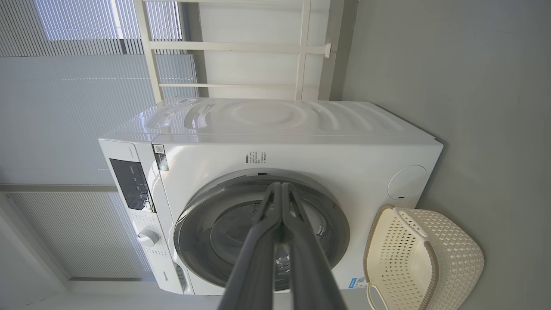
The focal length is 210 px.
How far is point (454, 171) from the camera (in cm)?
49.5
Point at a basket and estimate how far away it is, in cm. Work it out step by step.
Pixel: (418, 274)
Endpoints: (363, 257), (483, 257)
Size in pixels = 483 - 363 = 120 px
Actual size ≈ 30.1 cm
Depth = focal length * actual size / size in pixels = 210 * 30.1 / 120 = 52.7 cm
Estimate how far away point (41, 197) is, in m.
1.456
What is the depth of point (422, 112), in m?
0.599
